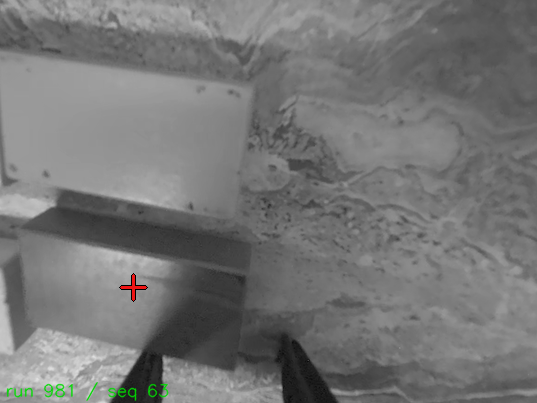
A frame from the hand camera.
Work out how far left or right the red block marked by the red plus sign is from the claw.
Left by 0.024 m
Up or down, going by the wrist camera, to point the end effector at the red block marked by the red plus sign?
Up
